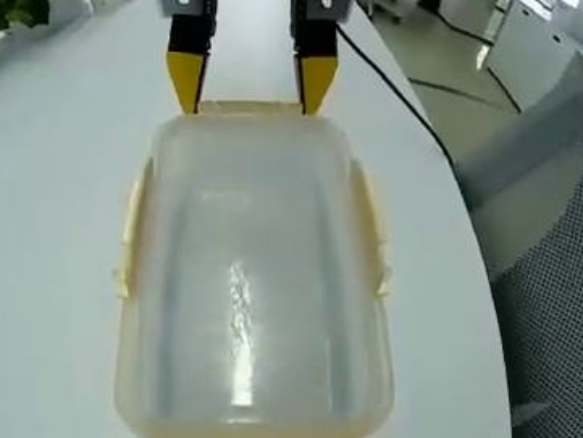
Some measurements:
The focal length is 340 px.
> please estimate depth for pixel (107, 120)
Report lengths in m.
0.296 meters
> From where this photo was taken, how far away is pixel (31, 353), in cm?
16.6 centimeters
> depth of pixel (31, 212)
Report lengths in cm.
22.9 centimeters
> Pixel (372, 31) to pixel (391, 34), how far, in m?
2.411 meters
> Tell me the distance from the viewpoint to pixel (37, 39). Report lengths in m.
0.440 meters
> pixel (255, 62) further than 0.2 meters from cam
Yep
